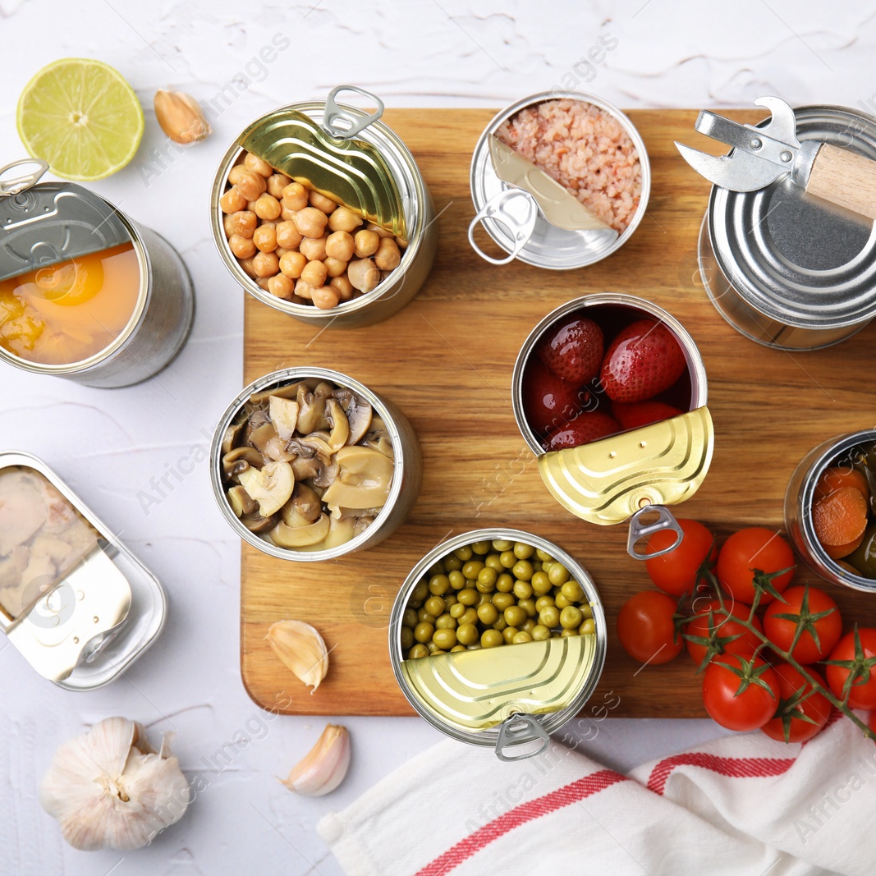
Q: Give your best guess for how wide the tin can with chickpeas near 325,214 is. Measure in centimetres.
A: 8.1 centimeters
